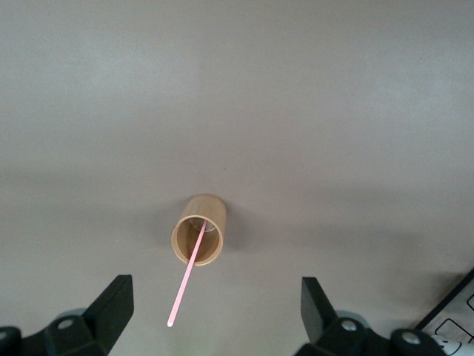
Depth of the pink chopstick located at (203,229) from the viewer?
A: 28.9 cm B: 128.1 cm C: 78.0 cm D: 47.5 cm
D

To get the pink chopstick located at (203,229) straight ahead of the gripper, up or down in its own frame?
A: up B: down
B

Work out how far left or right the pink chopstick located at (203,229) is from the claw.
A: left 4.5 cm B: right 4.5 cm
A

